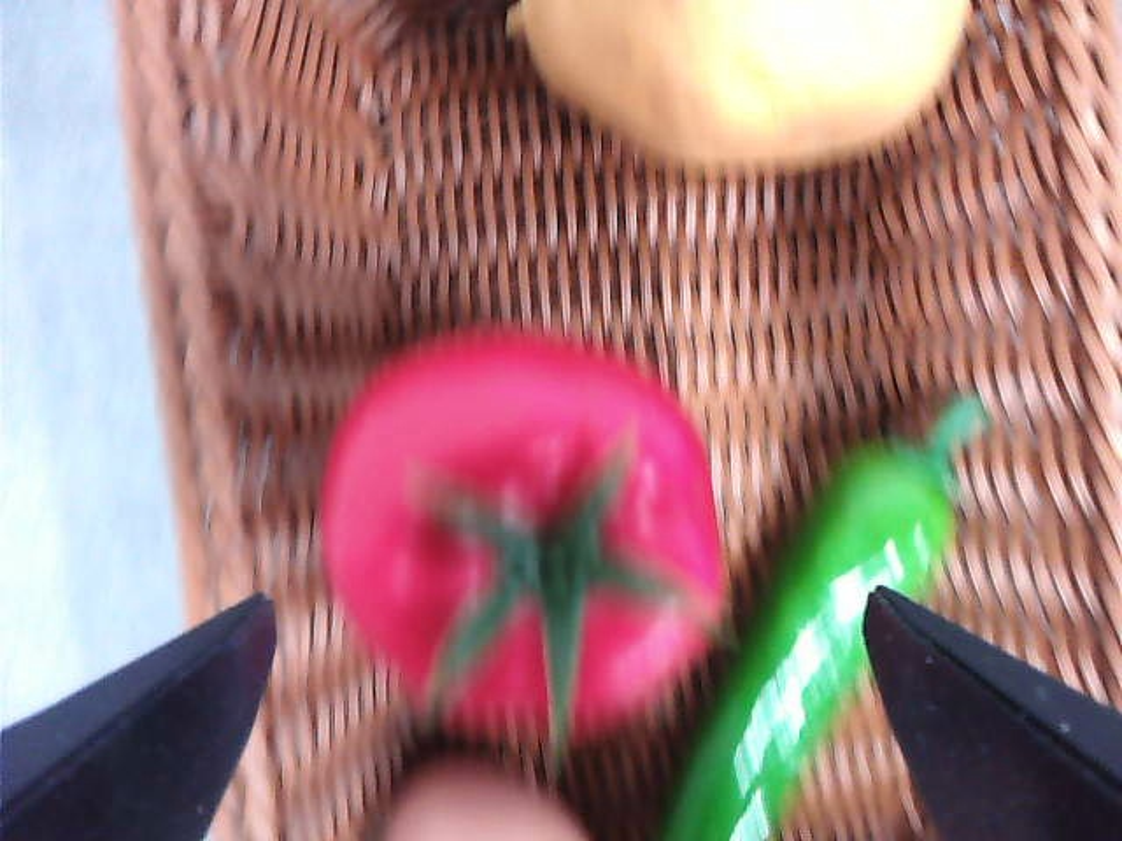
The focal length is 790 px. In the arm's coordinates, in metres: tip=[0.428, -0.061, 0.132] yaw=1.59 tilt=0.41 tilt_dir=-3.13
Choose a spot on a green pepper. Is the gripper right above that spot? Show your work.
Green pepper: pixel (824, 640)
Spot straight below the gripper: (579, 591)
Offset right in the image: about 0.057 m
Offset up in the image: about -0.018 m
Image right, in the arm's axes = (cos(yaw), sin(yaw)) = (cos(1.59), sin(1.59)) = (-0.019, 1.000)
Image up, in the arm's axes = (-sin(yaw), cos(yaw)) = (-1.000, -0.019)
Move = offset right * image right + offset up * image up = 0.057 * (-0.019, 1.000) + (-0.018) * (-1.000, -0.019) = (0.017, 0.057) m
Goal = tip + move = (0.428, -0.061) + (0.017, 0.057) = (0.445, -0.004) m
Distance to move = sqrt(0.017^2 + 0.057^2) = 0.059 m
Lined up (within 0.02 m)? 0.059 >= 0.02, so no
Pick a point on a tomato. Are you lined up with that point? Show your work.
Tomato: pixel (526, 535)
Spot straight below the gripper: (579, 591)
Offset right in the image: about -0.010 m
Offset up in the image: about 0.010 m
Image right, in the arm's axes = (cos(yaw), sin(yaw)) = (cos(1.59), sin(1.59)) = (-0.019, 1.000)
Image up, in the arm's axes = (-sin(yaw), cos(yaw)) = (-1.000, -0.019)
Move = offset right * image right + offset up * image up = -0.010 * (-0.019, 1.000) + 0.010 * (-1.000, -0.019) = (-0.010, -0.010) m
Goal = tip + move = (0.428, -0.061) + (-0.010, -0.010) = (0.418, -0.071) m
Distance to move = sqrt((-0.010)^2 + (-0.010)^2) = 0.014 m
Lined up (within 0.02 m)? 0.014 < 0.02, so yes
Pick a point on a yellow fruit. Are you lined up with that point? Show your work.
Yellow fruit: pixel (745, 70)
Spot straight below the gripper: (579, 591)
Offset right in the image: about 0.033 m
Offset up in the image: about 0.100 m
Image right, in the arm's axes = (cos(yaw), sin(yaw)) = (cos(1.59), sin(1.59)) = (-0.019, 1.000)
Image up, in the arm's axes = (-sin(yaw), cos(yaw)) = (-1.000, -0.019)
Move = offset right * image right + offset up * image up = 0.033 * (-0.019, 1.000) + 0.100 * (-1.000, -0.019) = (-0.101, 0.031) m
Goal = tip + move = (0.428, -0.061) + (-0.101, 0.031) = (0.327, -0.030) m
Distance to move = sqrt((-0.101)^2 + 0.031^2) = 0.106 m
Lined up (within 0.02 m)? 0.106 >= 0.02, so no
